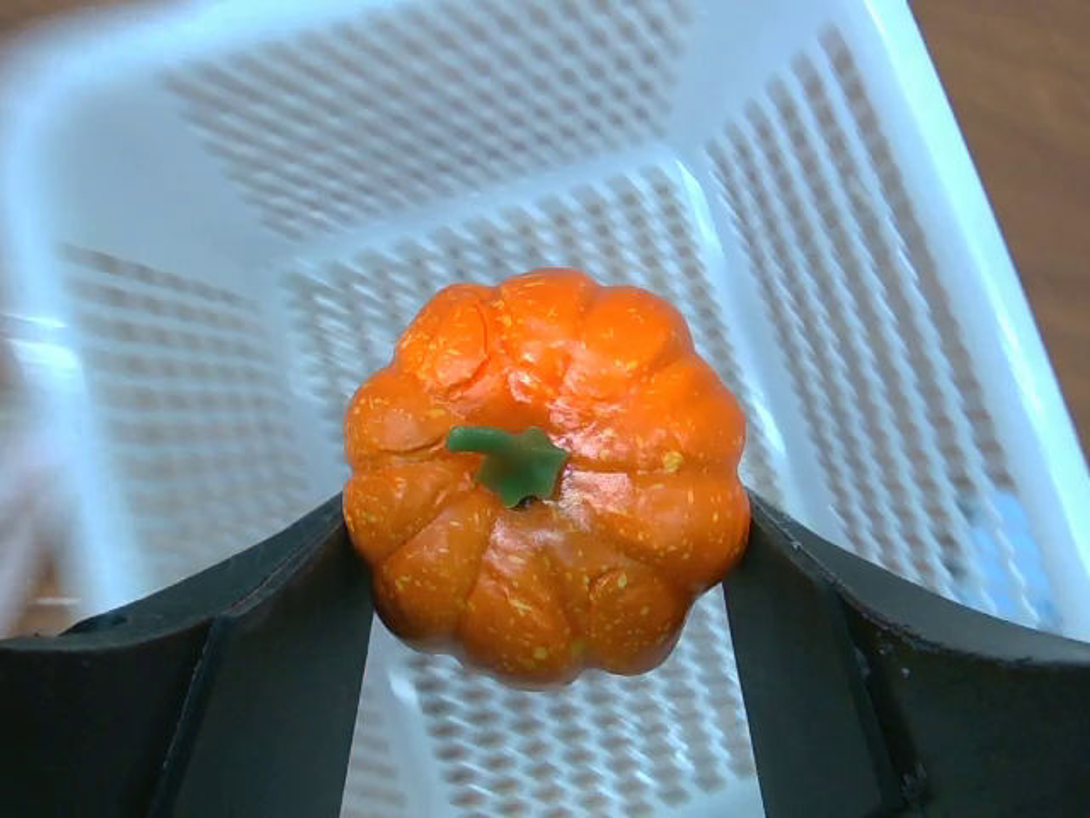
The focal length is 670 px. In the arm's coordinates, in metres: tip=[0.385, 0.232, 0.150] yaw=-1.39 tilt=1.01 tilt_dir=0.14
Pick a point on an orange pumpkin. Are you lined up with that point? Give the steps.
Orange pumpkin: at (545, 443)
Going straight down, the gripper lands at: (552, 500)
Offset right in the picture ≈ -0.003 m
Offset up in the picture ≈ 0.009 m
Picture right, in the arm's axes = (cos(yaw), sin(yaw)) = (cos(-1.39), sin(-1.39)) = (0.180, -0.984)
Picture up, in the arm's axes = (-sin(yaw), cos(yaw)) = (0.984, 0.180)
Move = offset right × picture right + offset up × picture up = -0.003 × (0.180, -0.984) + 0.009 × (0.984, 0.180) = (0.008, 0.005) m
New position = tip + move = (0.385, 0.232) + (0.008, 0.005) = (0.393, 0.237) m
Length of the move = √(0.008² + 0.005²) = 0.009 m
Lined up (within 0.02 m)? 0.009 < 0.02, so yes
